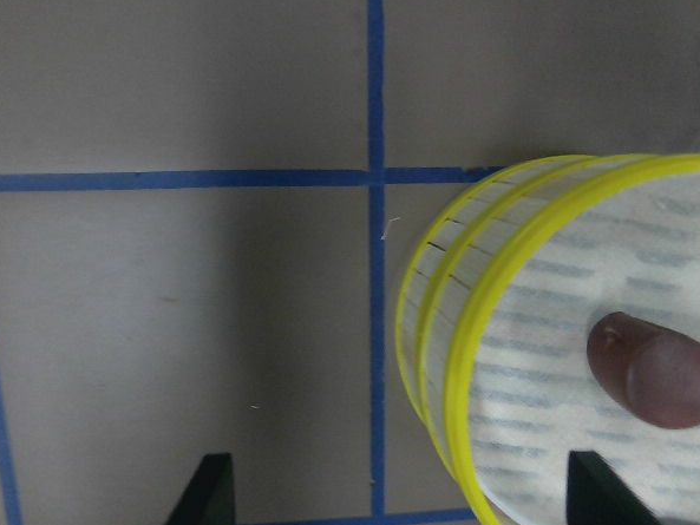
Query: How far from the surface at [195, 507] is the surface at [566, 27]? Give it in m.
Result: 0.337
Query: How far does the surface at [589, 53] lie from the point of view of this shot? Give it in m.
Result: 0.339
Query: how far is the surface at [672, 338] from the surface at [235, 402] in real life
Give it in m.
Result: 0.255
Query: Is the camera closer to the surface at [195, 507] than to the surface at [672, 338]? Reply YES or NO.
Result: YES
Query: How far is the surface at [235, 402] from where the picture was taken? Give it in m.
Result: 0.358
Query: I'm checking: the surface at [566, 27] further than 0.24 m from the camera? Reply YES or NO.
Result: YES
Query: Looking at this photo, would you say the surface at [462, 388] is nearer to the camera than the surface at [361, 145]? Reply YES or NO.
Result: YES
